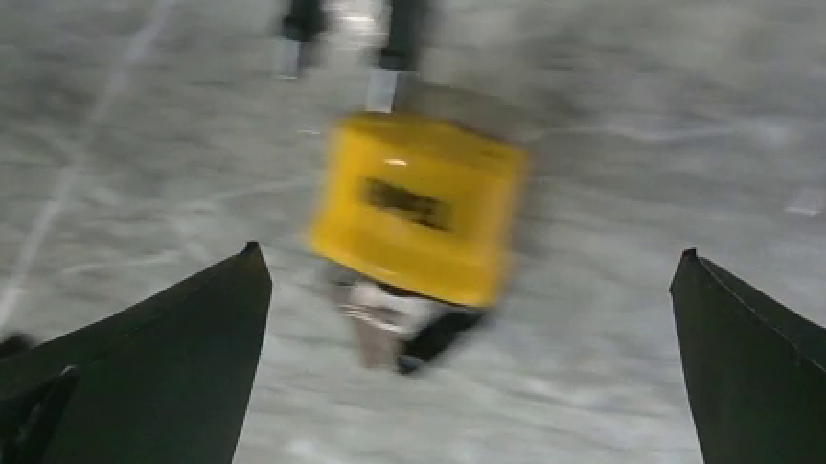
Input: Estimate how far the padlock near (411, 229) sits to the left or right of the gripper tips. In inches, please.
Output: left: 0.6 inches
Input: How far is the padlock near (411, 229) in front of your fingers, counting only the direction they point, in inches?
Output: around 0.9 inches
